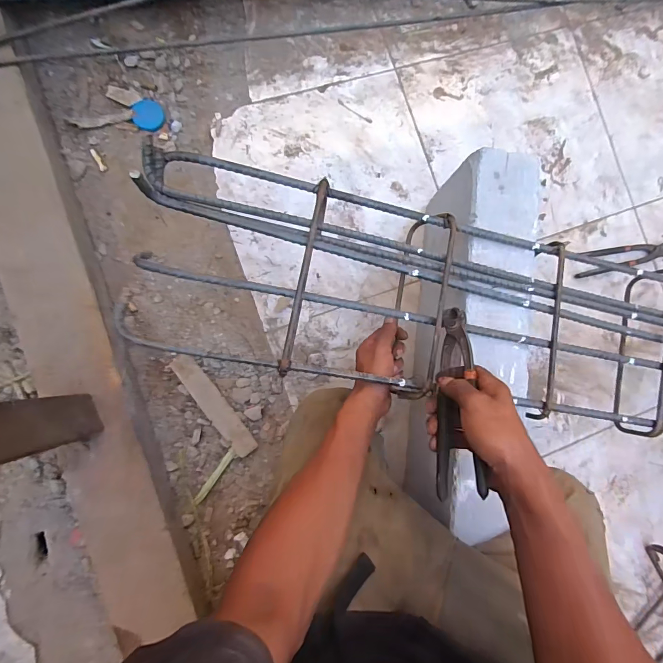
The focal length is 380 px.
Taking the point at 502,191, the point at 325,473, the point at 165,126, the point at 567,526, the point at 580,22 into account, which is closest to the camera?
the point at 567,526

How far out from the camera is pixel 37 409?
17.79 inches

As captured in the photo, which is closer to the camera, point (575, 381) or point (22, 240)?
point (22, 240)

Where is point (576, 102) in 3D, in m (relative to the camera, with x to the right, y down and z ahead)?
(0.503, -0.468, 0.783)

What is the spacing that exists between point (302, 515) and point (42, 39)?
2.876 ft

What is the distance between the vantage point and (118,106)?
69.6 centimetres

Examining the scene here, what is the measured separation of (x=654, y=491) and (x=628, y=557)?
0.462ft

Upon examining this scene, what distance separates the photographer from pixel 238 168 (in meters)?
0.474

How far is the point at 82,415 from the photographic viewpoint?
523 millimetres

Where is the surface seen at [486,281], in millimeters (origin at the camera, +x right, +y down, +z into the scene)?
(212, -66, 514)

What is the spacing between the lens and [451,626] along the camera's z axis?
39.4 cm

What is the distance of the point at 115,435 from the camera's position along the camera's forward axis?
0.572 meters

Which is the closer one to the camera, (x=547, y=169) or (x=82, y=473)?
(x=82, y=473)

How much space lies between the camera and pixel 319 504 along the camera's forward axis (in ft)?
1.275

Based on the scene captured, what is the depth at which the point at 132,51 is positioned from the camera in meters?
0.703

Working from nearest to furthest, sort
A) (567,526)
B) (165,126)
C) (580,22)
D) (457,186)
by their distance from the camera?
(567,526)
(457,186)
(165,126)
(580,22)

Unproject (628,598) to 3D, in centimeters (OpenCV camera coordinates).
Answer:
(57.2, 51.4, 69.7)

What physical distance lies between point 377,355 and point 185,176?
475mm

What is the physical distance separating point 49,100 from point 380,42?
59.8cm

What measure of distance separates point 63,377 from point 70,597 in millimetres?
347

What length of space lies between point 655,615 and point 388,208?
0.929 meters

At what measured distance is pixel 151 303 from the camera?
67.1 cm
